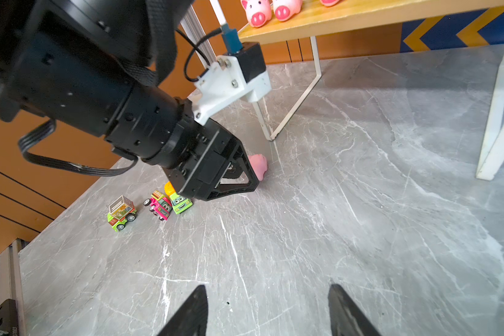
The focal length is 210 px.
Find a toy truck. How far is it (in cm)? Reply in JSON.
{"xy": [123, 210], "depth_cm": 36.7}
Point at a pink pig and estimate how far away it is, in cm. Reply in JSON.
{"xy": [263, 14], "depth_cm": 24.4}
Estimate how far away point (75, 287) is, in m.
0.332
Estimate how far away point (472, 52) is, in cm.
33.3
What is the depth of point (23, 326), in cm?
31.5
